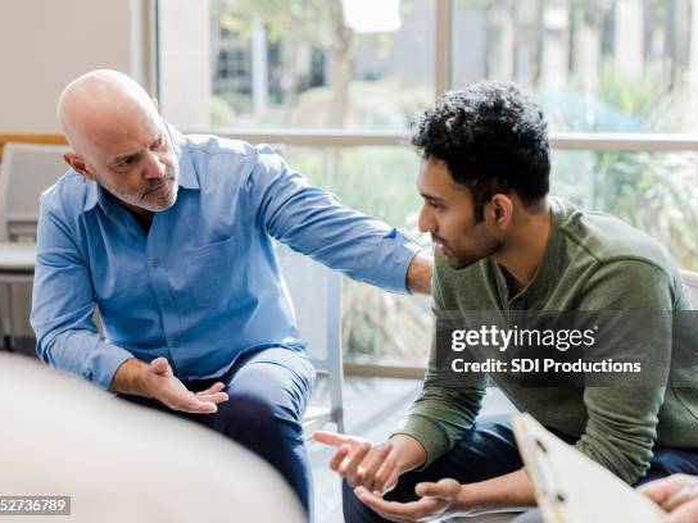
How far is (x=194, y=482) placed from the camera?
74 cm

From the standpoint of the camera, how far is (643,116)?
14.0ft

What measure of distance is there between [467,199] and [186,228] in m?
0.81

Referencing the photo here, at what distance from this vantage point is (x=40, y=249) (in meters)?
2.40

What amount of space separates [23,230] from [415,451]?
133 inches

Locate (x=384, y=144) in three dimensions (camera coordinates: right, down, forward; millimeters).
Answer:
(152, -504, 4502)

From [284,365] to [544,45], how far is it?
8.44ft

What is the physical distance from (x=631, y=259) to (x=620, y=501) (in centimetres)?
58

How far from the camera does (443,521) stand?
189cm

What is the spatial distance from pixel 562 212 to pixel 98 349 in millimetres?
1046

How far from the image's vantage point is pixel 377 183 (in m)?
4.56

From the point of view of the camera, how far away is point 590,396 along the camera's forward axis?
5.54ft

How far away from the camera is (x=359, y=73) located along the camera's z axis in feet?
15.1

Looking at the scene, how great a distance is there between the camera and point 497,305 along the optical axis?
1854 mm

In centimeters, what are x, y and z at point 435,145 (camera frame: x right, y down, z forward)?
(14, -19, 175)

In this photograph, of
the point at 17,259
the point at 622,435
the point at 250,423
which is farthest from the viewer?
the point at 17,259

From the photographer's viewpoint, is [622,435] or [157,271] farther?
[157,271]

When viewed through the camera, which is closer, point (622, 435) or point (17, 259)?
point (622, 435)

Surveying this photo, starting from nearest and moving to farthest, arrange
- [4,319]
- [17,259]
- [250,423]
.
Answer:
[250,423], [17,259], [4,319]

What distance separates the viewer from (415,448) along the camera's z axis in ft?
5.99

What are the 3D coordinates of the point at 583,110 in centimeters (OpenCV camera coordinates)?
(97, -63, 434)

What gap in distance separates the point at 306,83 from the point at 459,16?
29.8 inches

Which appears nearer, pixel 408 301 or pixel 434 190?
pixel 434 190
